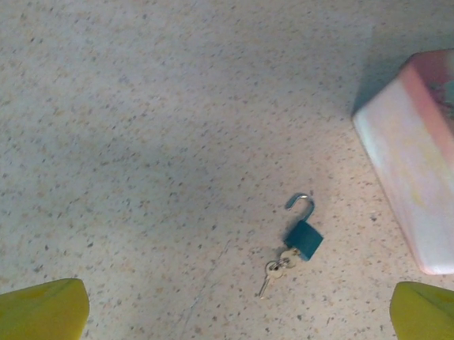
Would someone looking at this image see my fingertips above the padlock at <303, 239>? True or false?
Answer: false
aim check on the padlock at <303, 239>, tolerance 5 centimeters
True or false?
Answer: false
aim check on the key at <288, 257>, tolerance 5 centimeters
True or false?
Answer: false
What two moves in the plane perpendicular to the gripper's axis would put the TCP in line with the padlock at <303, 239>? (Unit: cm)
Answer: 5.3 centimeters to the right, 8.3 centimeters down
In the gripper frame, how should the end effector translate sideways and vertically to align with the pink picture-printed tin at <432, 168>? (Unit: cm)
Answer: 15.3 centimeters to the right, 2.7 centimeters down
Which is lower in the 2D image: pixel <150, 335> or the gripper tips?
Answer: pixel <150, 335>
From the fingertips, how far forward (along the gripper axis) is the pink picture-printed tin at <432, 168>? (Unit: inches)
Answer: 6.2 inches
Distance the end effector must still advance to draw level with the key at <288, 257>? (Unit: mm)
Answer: 131 millimeters
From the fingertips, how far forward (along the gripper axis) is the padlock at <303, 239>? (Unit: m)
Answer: 0.138 meters
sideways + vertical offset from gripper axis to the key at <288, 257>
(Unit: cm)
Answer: 4.1 centimeters to the right, 9.7 centimeters down
